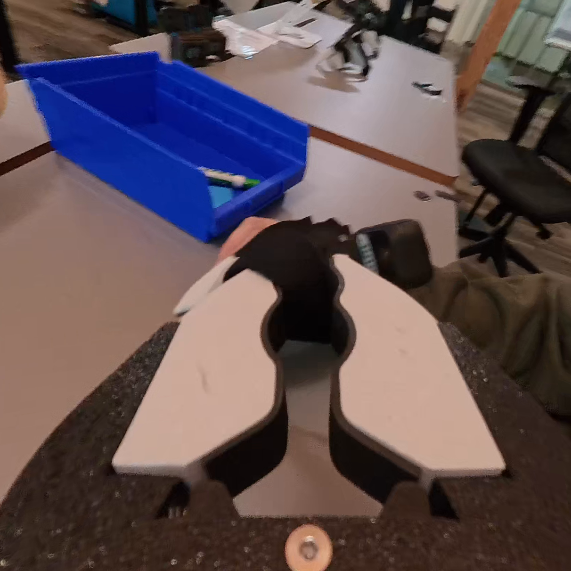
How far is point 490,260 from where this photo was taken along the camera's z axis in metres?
1.768

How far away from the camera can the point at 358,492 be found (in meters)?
0.295

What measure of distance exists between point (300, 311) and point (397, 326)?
0.036m

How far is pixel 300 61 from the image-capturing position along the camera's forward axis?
1.065 m

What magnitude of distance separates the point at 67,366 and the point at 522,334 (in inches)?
16.61

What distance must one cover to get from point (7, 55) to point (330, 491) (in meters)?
2.769

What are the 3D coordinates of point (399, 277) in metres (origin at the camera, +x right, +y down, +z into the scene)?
(0.073, -0.004, 0.235)

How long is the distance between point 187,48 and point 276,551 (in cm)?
93.3

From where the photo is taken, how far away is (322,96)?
0.904 m

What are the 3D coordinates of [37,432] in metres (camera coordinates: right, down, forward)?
(-0.177, 0.107, 0.287)

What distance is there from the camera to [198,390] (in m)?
0.077

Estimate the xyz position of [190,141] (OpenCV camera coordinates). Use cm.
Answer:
(-15.1, -23.4, 63.7)

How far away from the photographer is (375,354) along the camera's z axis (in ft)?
0.273

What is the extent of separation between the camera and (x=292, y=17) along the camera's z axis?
3.903 feet

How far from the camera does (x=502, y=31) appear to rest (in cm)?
315.8

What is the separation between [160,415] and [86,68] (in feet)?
1.958

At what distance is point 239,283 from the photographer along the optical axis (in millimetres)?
110
